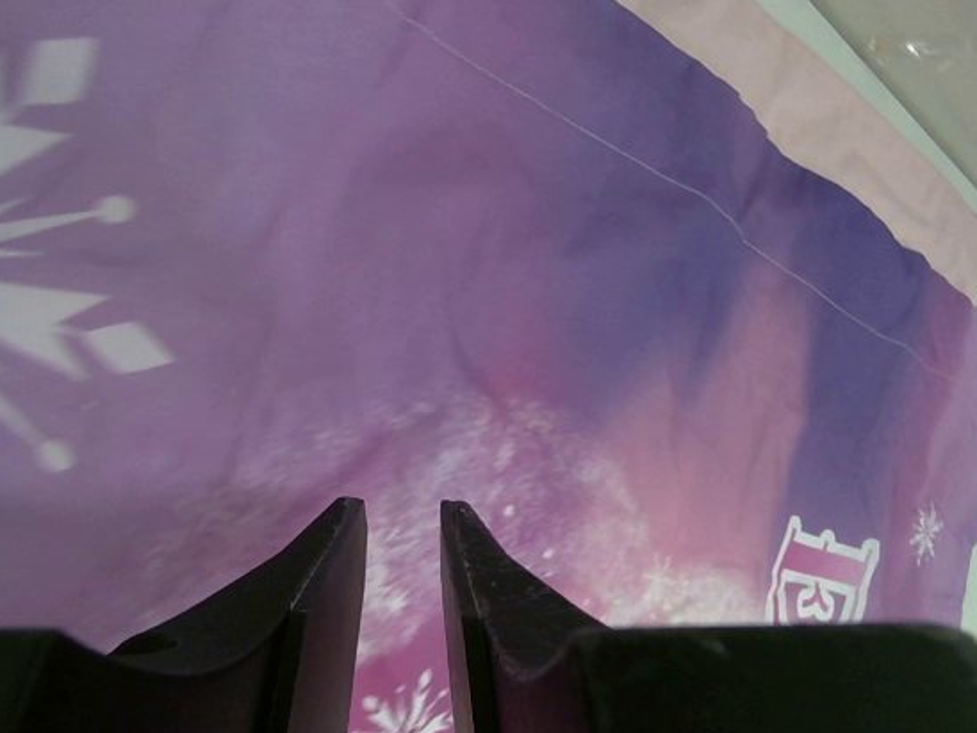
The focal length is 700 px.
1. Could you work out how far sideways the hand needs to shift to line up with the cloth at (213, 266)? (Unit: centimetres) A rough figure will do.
5 left
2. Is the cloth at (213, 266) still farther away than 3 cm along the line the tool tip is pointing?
Yep
